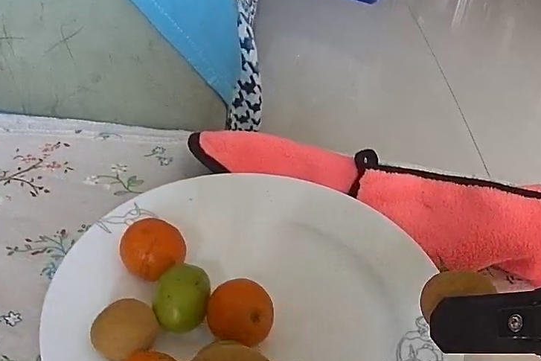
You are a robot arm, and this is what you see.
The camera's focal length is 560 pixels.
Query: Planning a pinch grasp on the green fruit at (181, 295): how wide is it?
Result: Around 2.4 cm across.
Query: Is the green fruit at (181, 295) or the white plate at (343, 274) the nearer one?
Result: Should be the green fruit.
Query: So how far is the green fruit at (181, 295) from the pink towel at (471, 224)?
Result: Looks like 17.5 cm.
